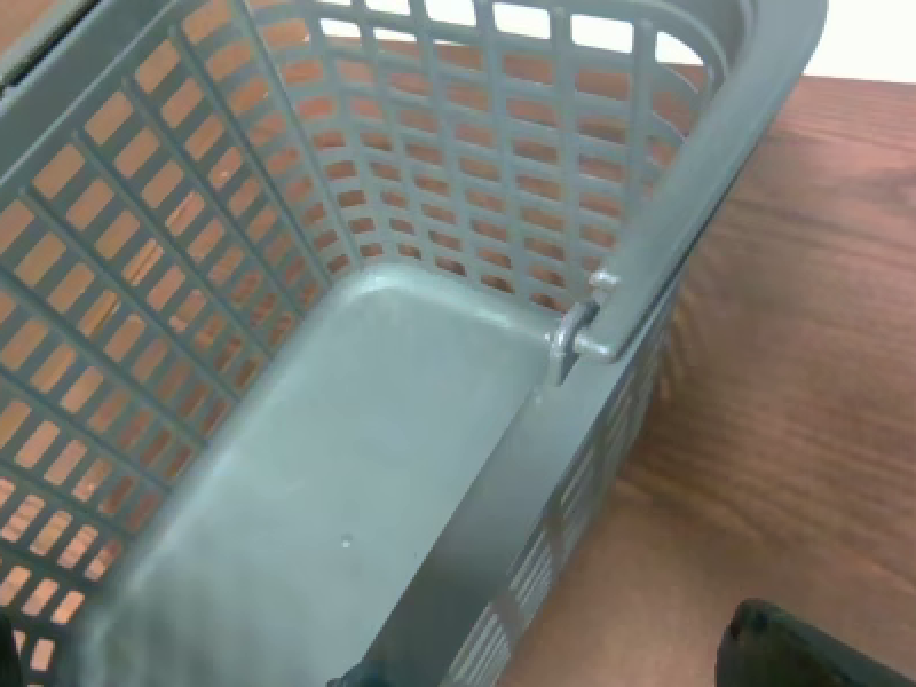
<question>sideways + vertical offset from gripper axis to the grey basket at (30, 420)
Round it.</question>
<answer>It's 7 inches left and 5 inches down in the gripper's frame.</answer>
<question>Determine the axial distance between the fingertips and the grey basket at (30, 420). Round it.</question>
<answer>The grey basket: 10 inches.</answer>
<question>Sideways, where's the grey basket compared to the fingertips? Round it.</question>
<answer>Should be 7 inches left.</answer>
